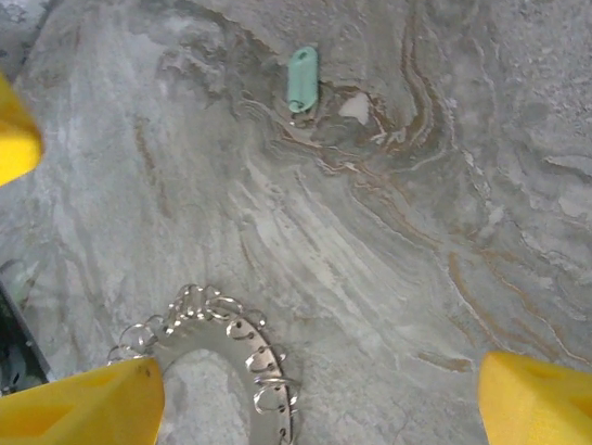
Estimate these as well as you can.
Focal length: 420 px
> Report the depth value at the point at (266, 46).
0.309 m or so.
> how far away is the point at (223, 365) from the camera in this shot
Maybe 0.261 m.
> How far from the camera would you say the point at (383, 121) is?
0.238 m or so.
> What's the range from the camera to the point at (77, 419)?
The camera is 0.068 m from the point at (77, 419).
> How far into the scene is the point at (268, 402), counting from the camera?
Somewhere near 0.236 m.
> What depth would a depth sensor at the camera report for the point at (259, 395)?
The depth is 0.240 m.
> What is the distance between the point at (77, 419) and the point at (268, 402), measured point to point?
I get 0.182 m.
